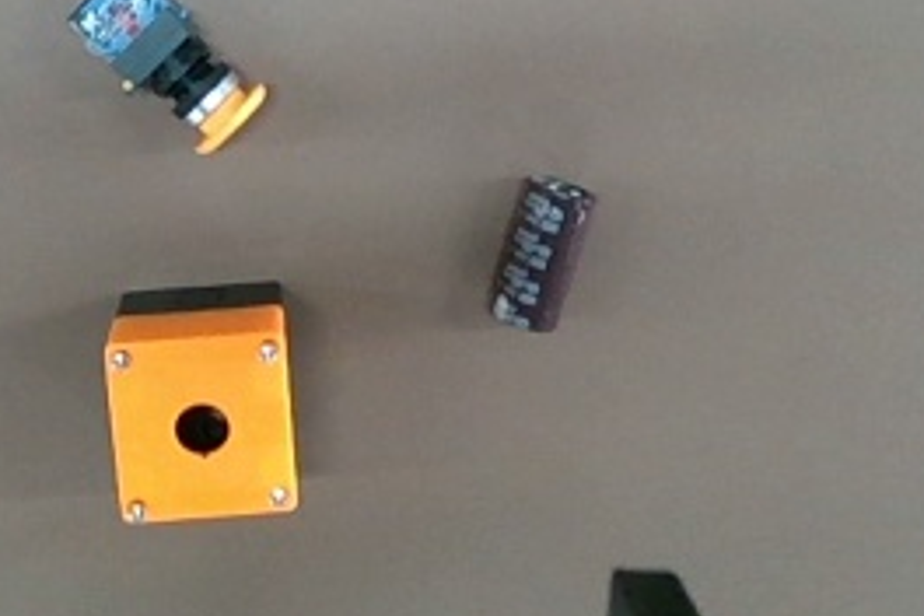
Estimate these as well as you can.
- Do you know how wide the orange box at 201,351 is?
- 72 millimetres
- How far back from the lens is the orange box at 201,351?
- 533 millimetres
